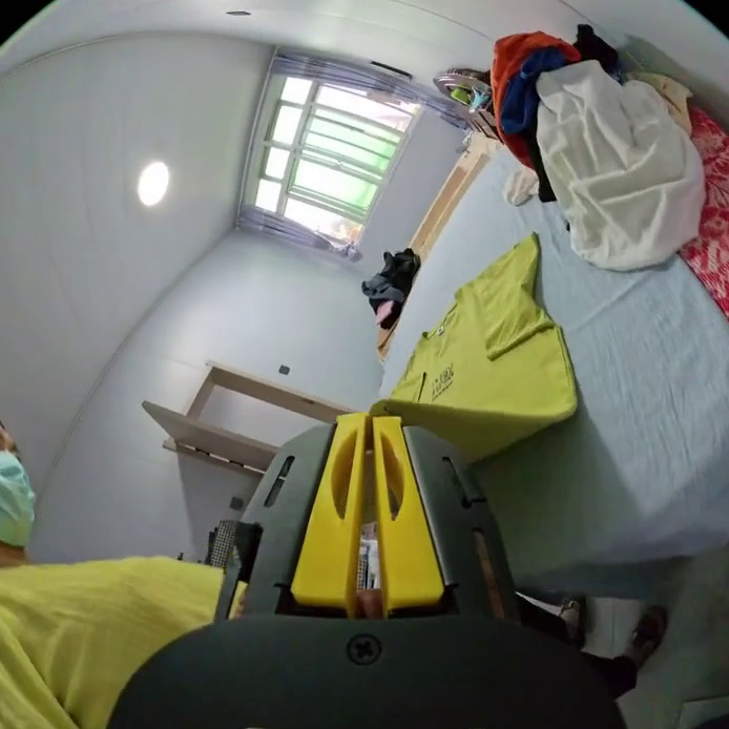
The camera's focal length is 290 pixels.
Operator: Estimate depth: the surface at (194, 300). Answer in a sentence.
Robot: Seen from the camera, the surface at (194, 300) lies at a depth of 401.3 centimetres.
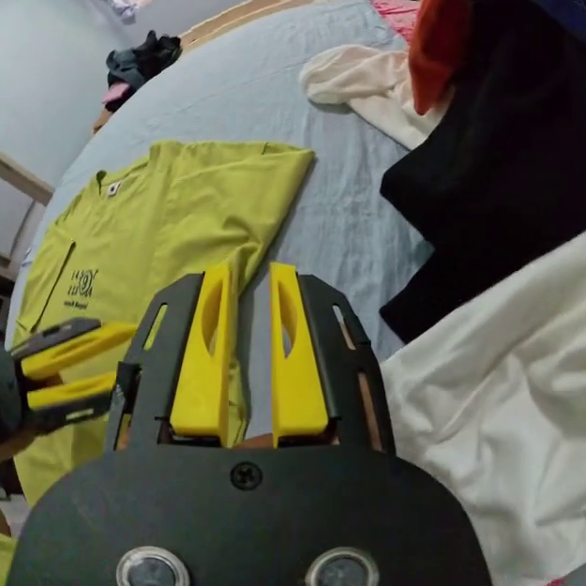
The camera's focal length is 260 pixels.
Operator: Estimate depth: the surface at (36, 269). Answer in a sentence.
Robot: Seen from the camera, the surface at (36, 269) lies at a depth of 50.8 centimetres.
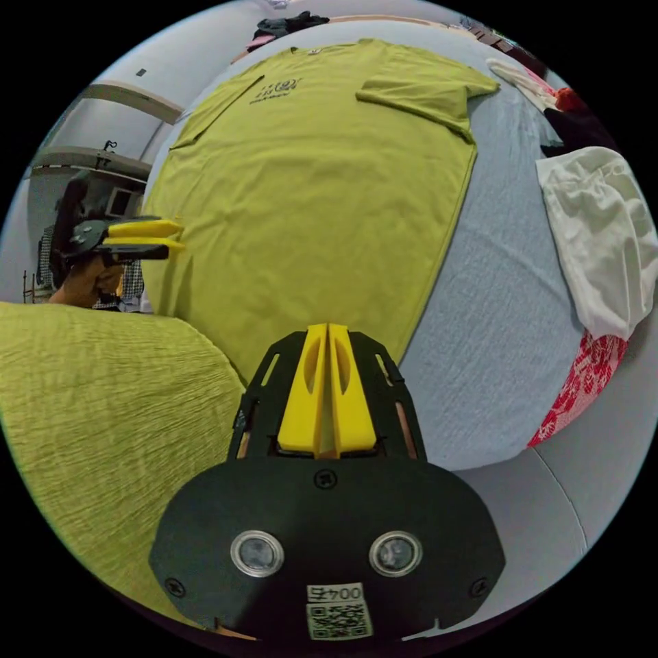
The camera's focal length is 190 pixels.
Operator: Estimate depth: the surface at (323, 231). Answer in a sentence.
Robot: Seen from the camera, the surface at (323, 231) lies at a depth of 21.1 centimetres.
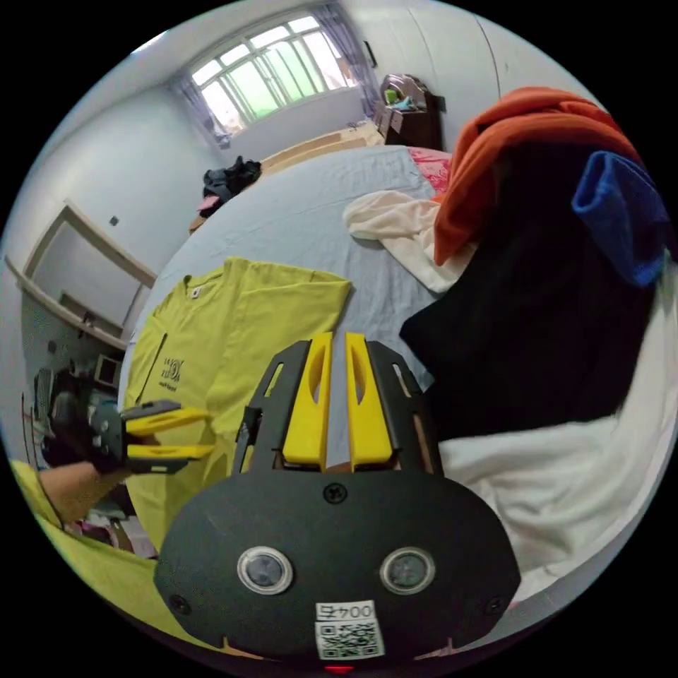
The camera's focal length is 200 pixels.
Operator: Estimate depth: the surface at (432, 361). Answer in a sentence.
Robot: Seen from the camera, the surface at (432, 361) lies at a depth of 15.5 centimetres.
